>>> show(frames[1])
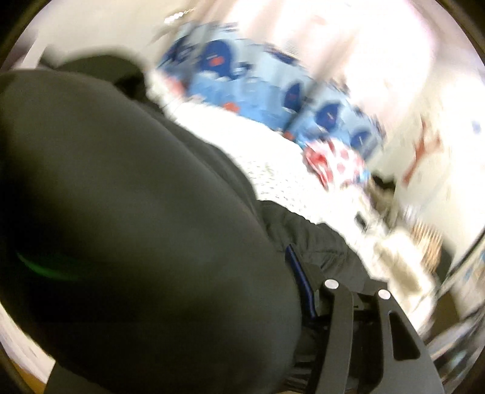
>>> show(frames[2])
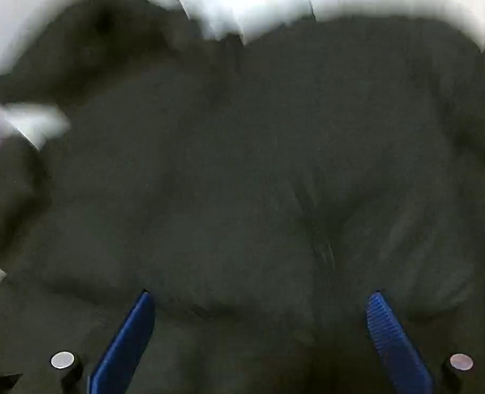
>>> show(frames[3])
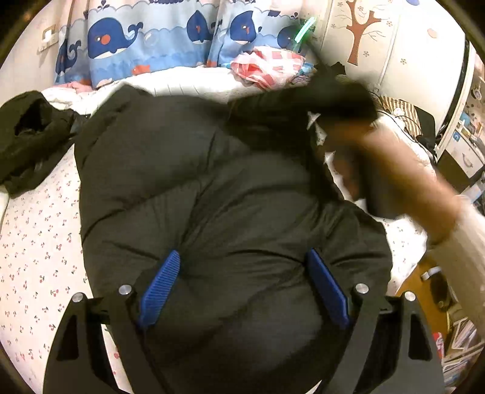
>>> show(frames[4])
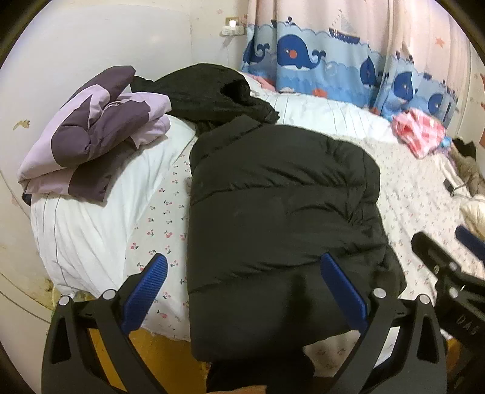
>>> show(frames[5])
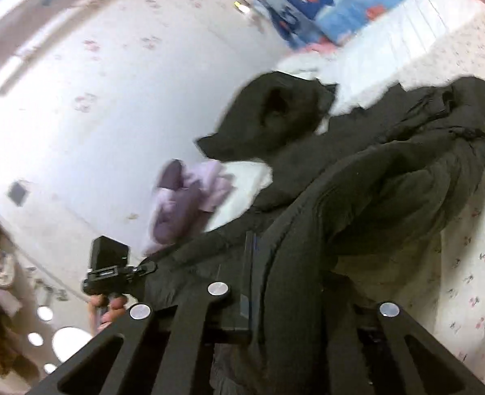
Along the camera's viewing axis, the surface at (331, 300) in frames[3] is 2.9 inches out.
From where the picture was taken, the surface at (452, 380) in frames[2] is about 2.3 inches away.
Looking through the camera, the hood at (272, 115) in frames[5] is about 34.4 inches away.
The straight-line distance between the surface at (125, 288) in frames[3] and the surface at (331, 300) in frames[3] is 3.9 inches.
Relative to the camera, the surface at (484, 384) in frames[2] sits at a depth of 2.1 inches.
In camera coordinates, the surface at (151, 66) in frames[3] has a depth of 26.4 inches.
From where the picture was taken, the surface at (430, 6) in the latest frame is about 17.5 inches away.
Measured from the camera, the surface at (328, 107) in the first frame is 35.8 inches away.
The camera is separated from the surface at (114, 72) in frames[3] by 22.4 inches.
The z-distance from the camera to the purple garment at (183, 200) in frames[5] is 29.7 inches.
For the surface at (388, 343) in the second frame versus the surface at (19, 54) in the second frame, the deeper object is the surface at (19, 54) in the second frame.
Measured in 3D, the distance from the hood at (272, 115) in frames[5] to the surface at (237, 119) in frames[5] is 5.8 inches.
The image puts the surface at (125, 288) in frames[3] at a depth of 2.6 inches.
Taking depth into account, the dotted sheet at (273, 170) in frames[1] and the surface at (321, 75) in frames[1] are 29.7 inches apart.
